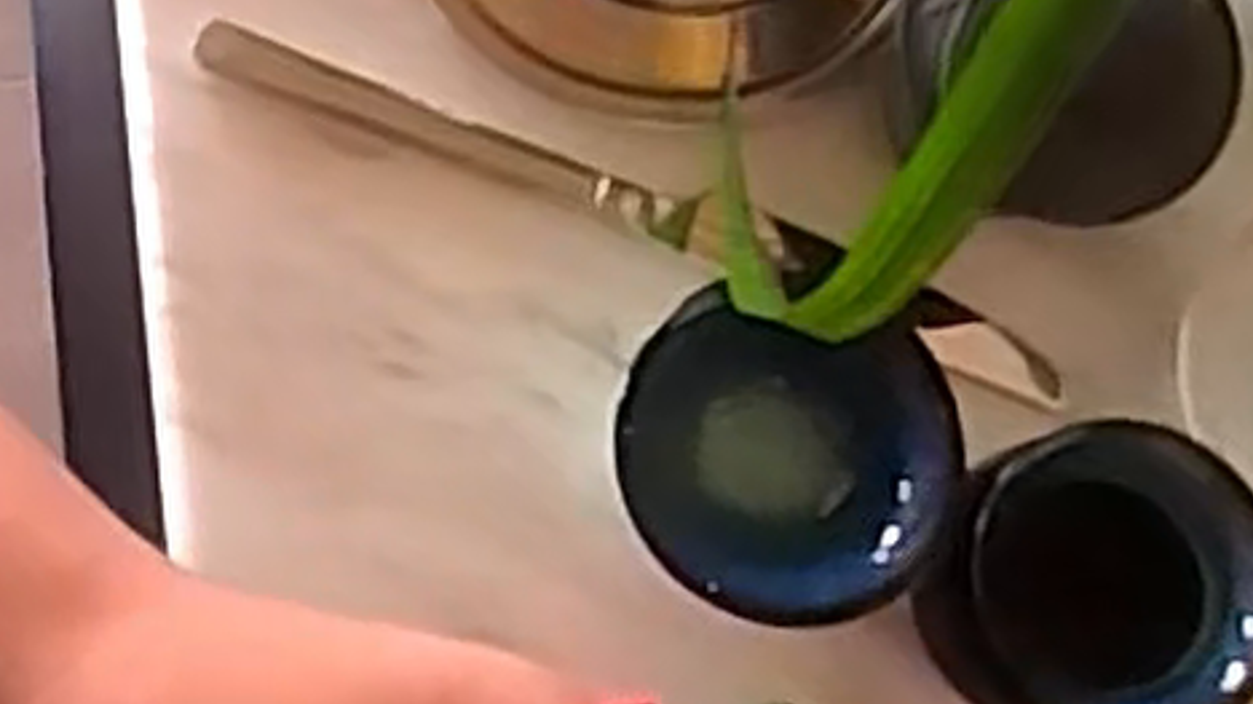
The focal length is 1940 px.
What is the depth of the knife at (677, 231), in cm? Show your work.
Opposite edges: (201, 28), (1060, 379)
Physical size across the view ≈ 21.2 cm
Apparent size = √((1060 - 201)² + (379 - 28)²) = 928 px
Distance from the camera = focal length · physical size / apparent size = 1940 · 21.2 / 928 = 44.3 cm
